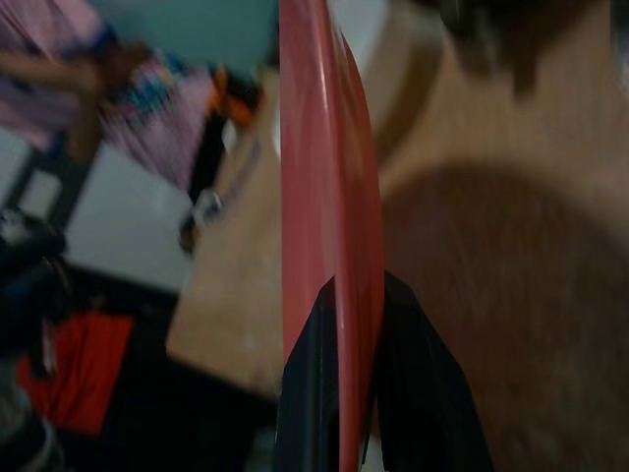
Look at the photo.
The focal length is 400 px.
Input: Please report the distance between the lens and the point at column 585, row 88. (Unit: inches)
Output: 6 in, roughly.
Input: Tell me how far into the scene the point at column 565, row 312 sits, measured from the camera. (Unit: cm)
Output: It's about 14 cm away.
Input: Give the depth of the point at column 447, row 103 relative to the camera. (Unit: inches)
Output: Approximately 9 in.
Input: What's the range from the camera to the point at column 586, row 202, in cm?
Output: I'd estimate 15 cm.
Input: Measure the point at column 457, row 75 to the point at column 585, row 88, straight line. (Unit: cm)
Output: Approximately 8 cm.
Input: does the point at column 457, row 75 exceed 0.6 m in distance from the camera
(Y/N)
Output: N
